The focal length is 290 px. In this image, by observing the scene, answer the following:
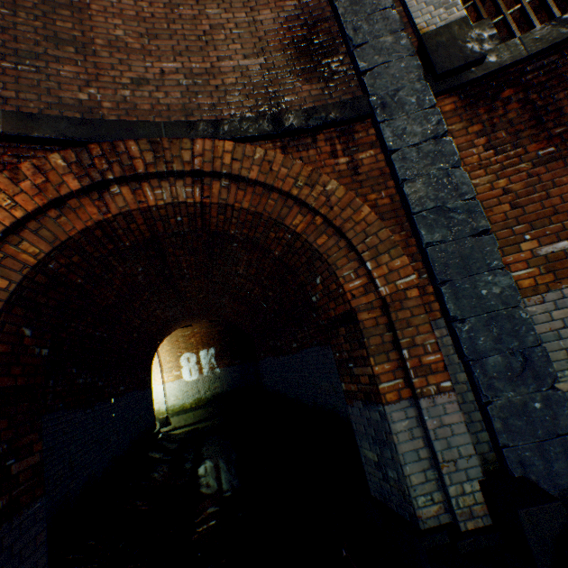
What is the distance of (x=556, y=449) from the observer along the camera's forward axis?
2477 millimetres

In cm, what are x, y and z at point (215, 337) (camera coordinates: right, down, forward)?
(-396, 311, 1680)

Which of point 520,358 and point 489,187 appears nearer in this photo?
point 520,358

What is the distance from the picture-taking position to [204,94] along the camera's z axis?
3.54 metres

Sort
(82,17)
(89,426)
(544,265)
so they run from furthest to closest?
(89,426), (82,17), (544,265)

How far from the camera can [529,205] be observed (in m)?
3.04

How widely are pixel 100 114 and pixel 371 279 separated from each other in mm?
3429

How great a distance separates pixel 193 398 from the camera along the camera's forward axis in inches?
638

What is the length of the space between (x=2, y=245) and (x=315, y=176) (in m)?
2.98

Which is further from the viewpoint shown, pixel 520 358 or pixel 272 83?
pixel 272 83

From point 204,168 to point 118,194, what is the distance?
0.91 metres

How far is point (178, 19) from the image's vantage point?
378cm

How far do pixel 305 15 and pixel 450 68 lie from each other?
2.15 meters

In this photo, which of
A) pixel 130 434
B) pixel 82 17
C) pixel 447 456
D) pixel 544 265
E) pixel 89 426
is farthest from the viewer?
pixel 130 434

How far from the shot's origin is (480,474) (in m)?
2.57

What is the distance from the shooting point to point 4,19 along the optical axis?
306cm

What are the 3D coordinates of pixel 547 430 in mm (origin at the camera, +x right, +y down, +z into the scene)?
(2295, 1274, 2510)

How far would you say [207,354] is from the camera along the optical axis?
55.4 feet

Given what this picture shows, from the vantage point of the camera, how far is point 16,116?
270cm

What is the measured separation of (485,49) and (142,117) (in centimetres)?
404

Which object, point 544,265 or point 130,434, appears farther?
point 130,434

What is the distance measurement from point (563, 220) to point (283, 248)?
9.73ft

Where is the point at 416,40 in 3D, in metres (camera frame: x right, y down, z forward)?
(1.68, -3.09, 3.64)
